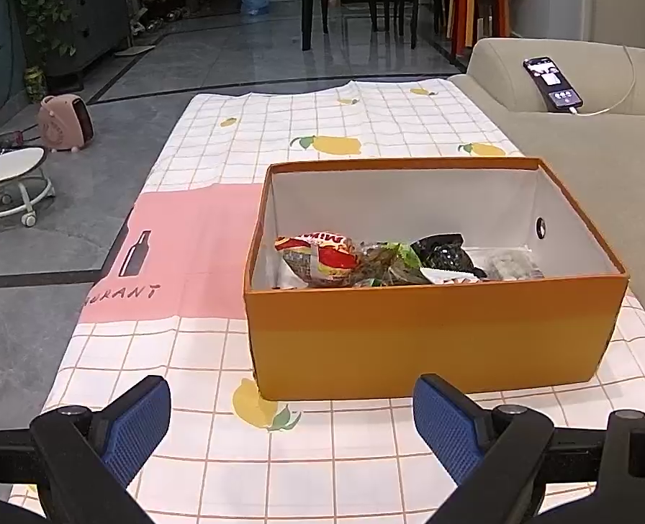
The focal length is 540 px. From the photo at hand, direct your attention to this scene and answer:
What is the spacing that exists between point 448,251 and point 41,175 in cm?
153.3

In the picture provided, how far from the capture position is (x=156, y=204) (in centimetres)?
72.5

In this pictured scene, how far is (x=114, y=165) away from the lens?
6.084ft

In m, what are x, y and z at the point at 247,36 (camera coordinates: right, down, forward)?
(-0.542, -1.687, 3.746)

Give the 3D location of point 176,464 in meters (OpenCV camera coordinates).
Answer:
(-0.110, 0.155, 0.379)

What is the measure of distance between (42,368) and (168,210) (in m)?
0.57

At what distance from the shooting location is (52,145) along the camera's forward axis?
79.37 inches

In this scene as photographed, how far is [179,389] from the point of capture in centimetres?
44.2

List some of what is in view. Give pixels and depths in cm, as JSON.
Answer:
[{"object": "orange box", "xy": [432, 334], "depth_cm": 38.8}]

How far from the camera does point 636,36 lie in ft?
7.63

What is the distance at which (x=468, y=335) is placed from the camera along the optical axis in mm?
389

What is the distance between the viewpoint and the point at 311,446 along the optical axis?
39.4 cm

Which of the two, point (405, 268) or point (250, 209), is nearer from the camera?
point (405, 268)

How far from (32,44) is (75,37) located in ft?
0.88

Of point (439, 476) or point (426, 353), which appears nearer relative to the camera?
point (439, 476)

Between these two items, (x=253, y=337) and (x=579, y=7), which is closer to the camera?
(x=253, y=337)

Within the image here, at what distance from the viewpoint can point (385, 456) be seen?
38.4 centimetres

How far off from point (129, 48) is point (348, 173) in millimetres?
3795
